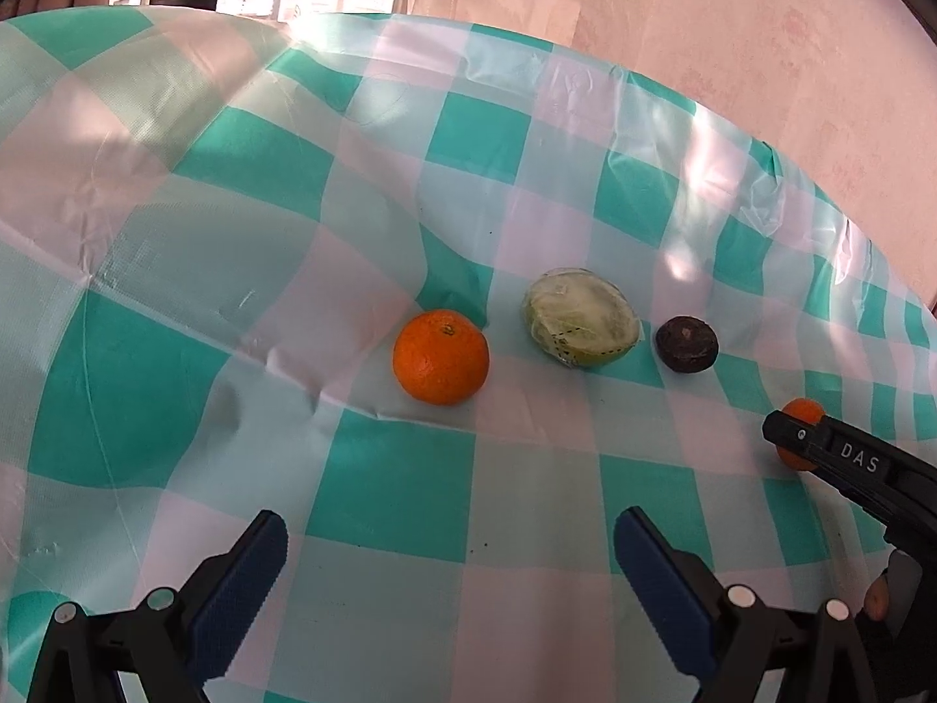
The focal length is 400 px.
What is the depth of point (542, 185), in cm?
22.0
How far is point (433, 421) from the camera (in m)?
0.17
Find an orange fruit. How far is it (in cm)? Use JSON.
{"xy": [440, 354], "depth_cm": 15.8}
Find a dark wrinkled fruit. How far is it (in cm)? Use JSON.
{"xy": [686, 345], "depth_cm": 21.5}
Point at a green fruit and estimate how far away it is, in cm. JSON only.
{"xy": [577, 315], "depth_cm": 19.0}
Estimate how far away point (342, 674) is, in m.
0.10
